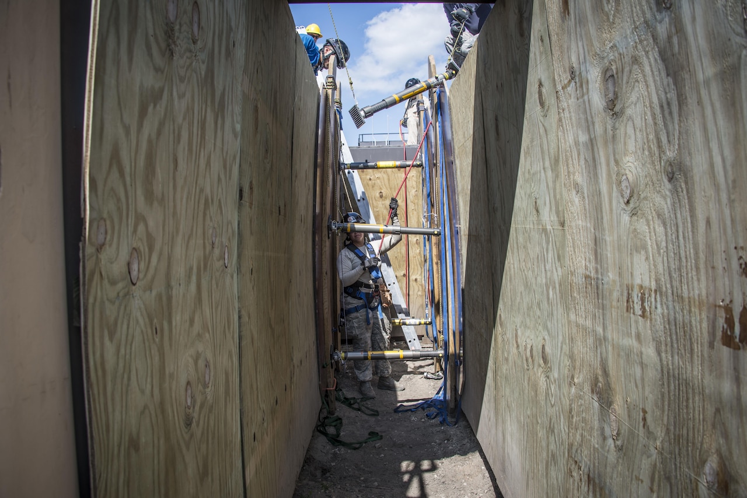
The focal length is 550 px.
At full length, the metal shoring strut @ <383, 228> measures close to 0.90 m.
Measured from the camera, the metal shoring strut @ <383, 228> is 4.48 m away.
